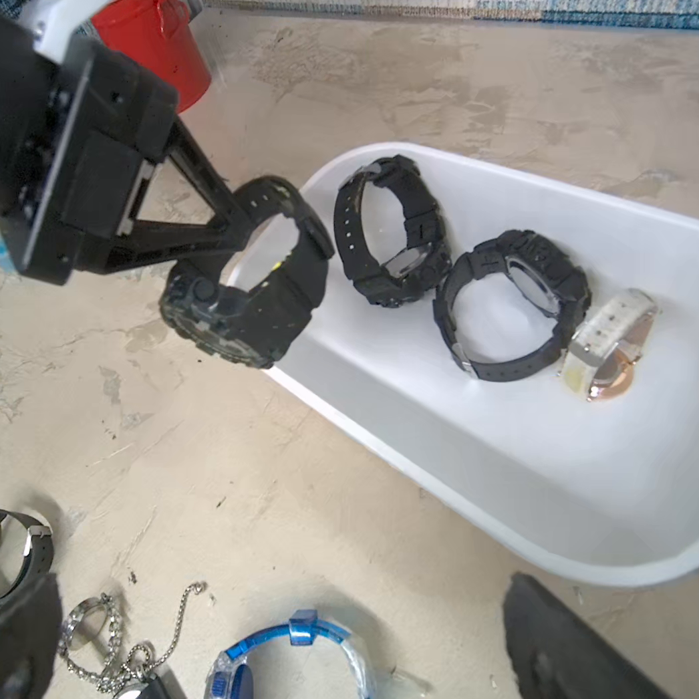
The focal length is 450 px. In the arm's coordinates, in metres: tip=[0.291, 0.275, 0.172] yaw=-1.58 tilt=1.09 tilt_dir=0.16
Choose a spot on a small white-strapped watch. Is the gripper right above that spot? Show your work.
Small white-strapped watch: at (605, 350)
Where the gripper would land: (382, 651)
Gap right in the image ≈ 0.119 m
Gap up in the image ≈ 0.106 m
Image right, in the arm's axes = (cos(yaw), sin(yaw)) = (cos(-1.58), sin(-1.58)) = (-0.009, -1.000)
Image up, in the arm's axes = (-sin(yaw), cos(yaw)) = (1.000, -0.009)
Move = gap right × image right + gap up × image up = 0.119 × (-0.009, -1.000) + 0.106 × (1.000, -0.009) = (0.105, -0.120) m
New position = tip + move = (0.291, 0.275) + (0.105, -0.120) = (0.396, 0.155) m
Length of the move = √(0.105² + (-0.120)²) = 0.159 m
Lined up (within 0.02 m)? 0.159 ≥ 0.02, so no
